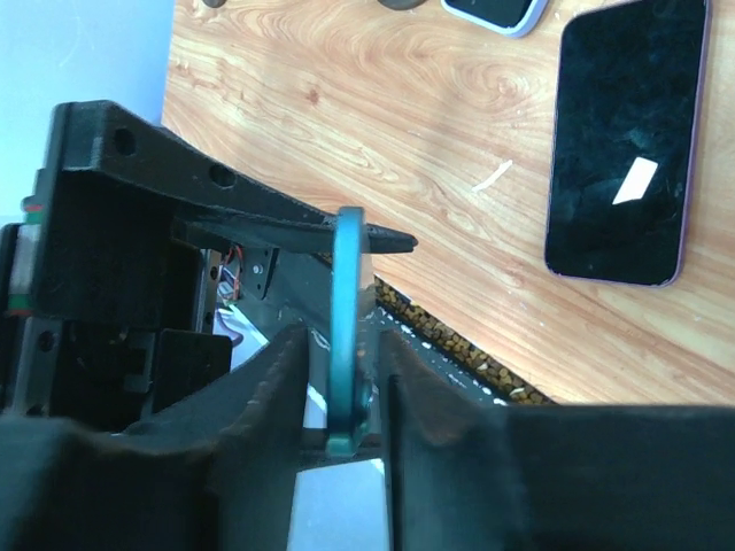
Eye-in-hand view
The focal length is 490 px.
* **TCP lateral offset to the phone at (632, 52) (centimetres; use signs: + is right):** 14
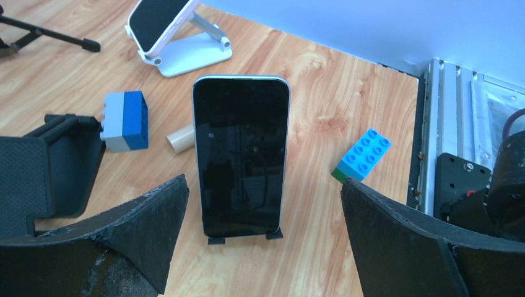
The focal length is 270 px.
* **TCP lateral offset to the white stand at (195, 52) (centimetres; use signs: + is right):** -11
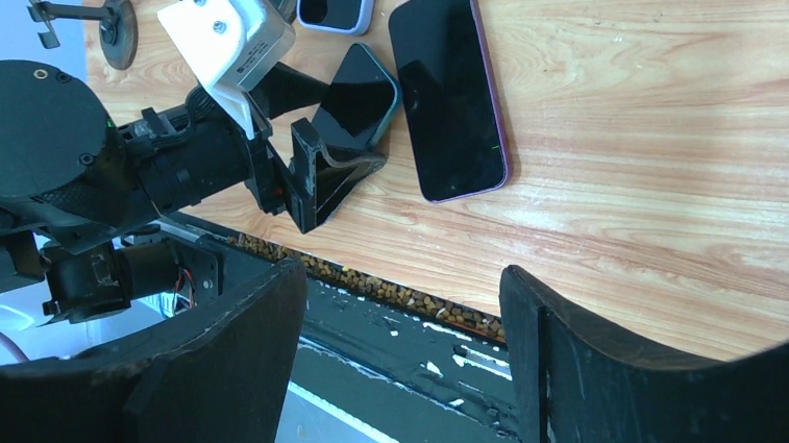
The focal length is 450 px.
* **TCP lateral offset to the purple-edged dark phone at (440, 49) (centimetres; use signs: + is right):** 2
